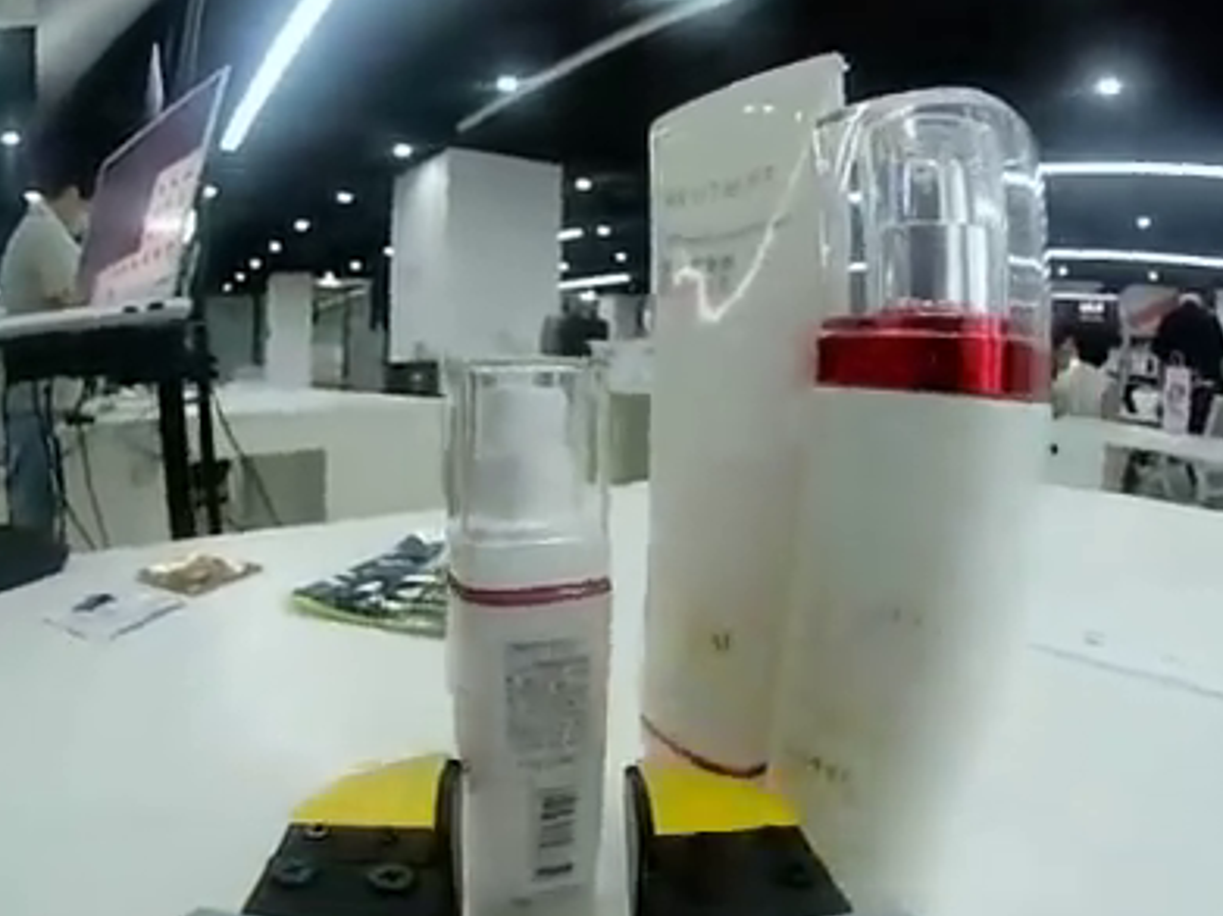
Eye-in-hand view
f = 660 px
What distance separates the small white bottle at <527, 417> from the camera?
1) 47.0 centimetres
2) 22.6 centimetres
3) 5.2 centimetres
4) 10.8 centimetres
4

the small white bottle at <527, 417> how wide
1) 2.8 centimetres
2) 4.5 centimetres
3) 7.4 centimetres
1

